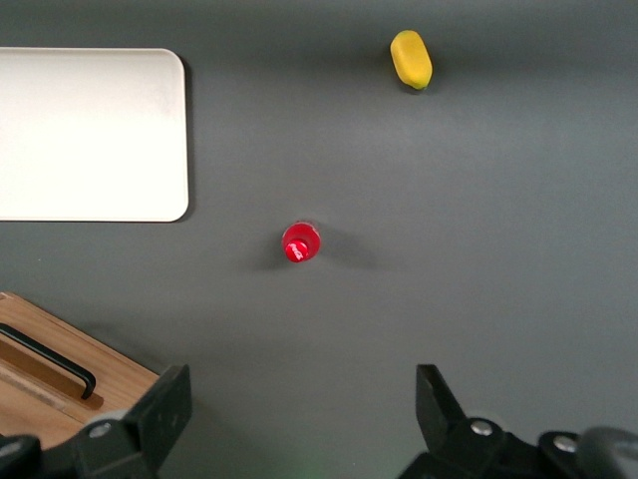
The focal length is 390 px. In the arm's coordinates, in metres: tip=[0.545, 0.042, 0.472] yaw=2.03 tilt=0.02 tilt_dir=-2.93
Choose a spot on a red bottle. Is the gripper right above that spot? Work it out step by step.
Red bottle: pixel (300, 242)
Where the gripper would land: (316, 252)
Error right in the picture ≈ -0.018 m
Error up in the picture ≈ 0.016 m
Picture right, in the arm's axes = (cos(yaw), sin(yaw)) = (cos(2.03), sin(2.03)) = (-0.443, 0.896)
Picture up, in the arm's axes = (-sin(yaw), cos(yaw)) = (-0.896, -0.443)
Move = error right · picture right + error up · picture up = -0.018 · (-0.443, 0.896) + 0.016 · (-0.896, -0.443) = (-0.006, -0.023) m
Goal = tip + move = (0.545, 0.042) + (-0.006, -0.023) = (0.539, 0.019) m
Length of the move = √((-0.006)² + (-0.023)²) = 0.024 m
Lined up (within 0.02 m)? 0.024 ≥ 0.02, so no
